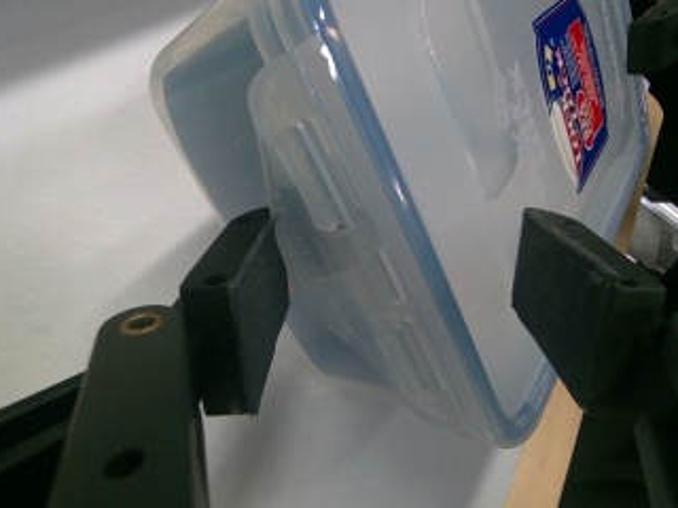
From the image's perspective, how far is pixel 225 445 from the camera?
0.136 metres

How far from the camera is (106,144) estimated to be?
175 millimetres

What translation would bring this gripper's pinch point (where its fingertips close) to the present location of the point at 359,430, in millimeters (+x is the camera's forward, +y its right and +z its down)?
(41, -11, 56)

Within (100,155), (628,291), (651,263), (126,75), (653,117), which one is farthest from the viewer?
(651,263)

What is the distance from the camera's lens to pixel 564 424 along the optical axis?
18.1 cm

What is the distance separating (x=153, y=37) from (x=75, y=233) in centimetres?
10.7

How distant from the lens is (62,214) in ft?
0.511

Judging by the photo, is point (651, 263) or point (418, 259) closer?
point (418, 259)

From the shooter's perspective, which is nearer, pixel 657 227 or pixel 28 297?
pixel 28 297

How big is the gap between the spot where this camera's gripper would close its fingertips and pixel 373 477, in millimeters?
78

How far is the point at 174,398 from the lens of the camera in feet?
0.183

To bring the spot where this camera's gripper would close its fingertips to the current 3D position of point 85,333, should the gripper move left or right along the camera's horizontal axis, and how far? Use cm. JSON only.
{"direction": "left", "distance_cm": 9.2}

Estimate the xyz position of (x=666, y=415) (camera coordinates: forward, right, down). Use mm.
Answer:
(63, 47, 23)

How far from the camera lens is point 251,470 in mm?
135

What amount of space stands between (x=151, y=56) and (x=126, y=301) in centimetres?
11.6

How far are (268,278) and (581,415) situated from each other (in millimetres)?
164

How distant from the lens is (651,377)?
0.068m

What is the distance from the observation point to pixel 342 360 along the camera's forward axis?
15.9 centimetres

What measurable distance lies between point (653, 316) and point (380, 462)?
0.104 meters

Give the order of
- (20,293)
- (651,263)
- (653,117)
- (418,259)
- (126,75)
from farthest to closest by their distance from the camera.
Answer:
1. (651,263)
2. (653,117)
3. (126,75)
4. (20,293)
5. (418,259)

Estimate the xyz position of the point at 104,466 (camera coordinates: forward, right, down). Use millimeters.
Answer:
(48, -23, 21)

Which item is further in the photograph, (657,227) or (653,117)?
(657,227)

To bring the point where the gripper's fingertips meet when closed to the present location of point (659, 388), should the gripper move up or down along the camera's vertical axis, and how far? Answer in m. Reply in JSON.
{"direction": "down", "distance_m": 0.018}

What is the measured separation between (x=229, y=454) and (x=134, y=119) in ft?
0.426

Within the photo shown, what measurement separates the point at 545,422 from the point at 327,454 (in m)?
0.093

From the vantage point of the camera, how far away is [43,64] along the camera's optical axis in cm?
18.3

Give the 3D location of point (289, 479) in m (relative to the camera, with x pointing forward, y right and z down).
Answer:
(0.137, -0.015, 0.067)
